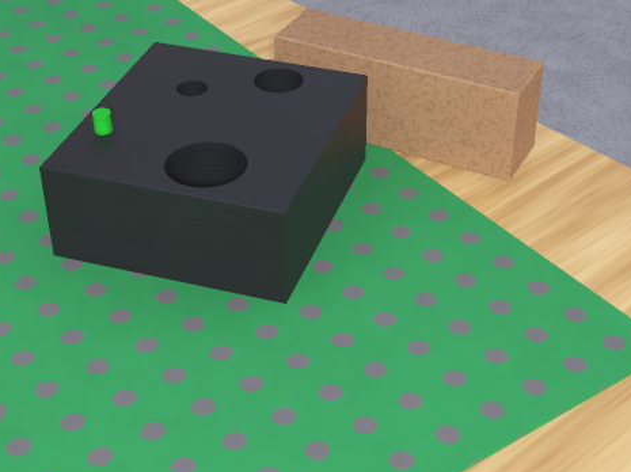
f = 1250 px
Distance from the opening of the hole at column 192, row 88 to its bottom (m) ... 0.007
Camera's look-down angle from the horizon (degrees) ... 36
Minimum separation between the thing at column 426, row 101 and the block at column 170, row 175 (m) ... 0.011
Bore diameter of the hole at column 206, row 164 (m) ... 0.032
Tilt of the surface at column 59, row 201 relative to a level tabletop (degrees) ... 90
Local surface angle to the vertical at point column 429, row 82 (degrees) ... 1
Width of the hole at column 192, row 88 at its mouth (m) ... 0.013
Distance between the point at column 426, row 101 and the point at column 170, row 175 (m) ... 0.122
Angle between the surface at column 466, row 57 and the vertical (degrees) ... 90
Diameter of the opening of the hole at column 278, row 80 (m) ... 0.021
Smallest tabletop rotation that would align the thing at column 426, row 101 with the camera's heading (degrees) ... 63
